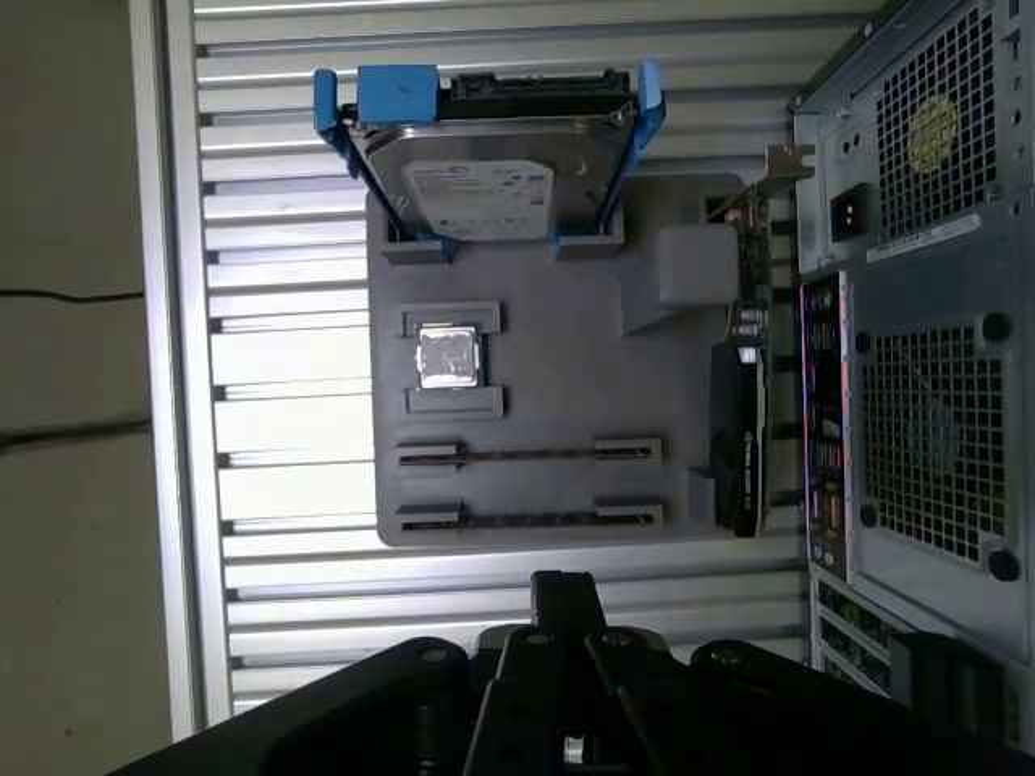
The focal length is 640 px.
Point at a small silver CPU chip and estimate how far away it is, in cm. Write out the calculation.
Location: (447, 348)
Edge pixels: (416, 358), (479, 355)
Span in pixels = sqrt((479 - 416)**2 + (358 - 355)**2) = 63 px
Physical span ~ 3.4 cm
Depth = focal length * physical span / span in pixels = 640 * 3.4 / 63 = 34.5 cm
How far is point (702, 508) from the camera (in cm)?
34.5
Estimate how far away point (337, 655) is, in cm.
37.3
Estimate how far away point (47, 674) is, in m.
1.161
